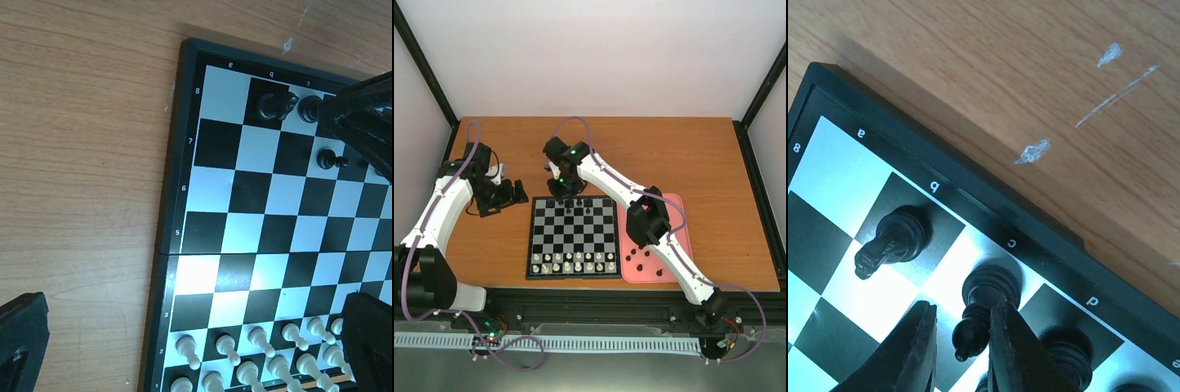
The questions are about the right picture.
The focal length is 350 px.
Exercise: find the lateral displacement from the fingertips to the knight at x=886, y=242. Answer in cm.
left 2.3 cm
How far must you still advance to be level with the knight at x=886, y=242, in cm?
1.3 cm
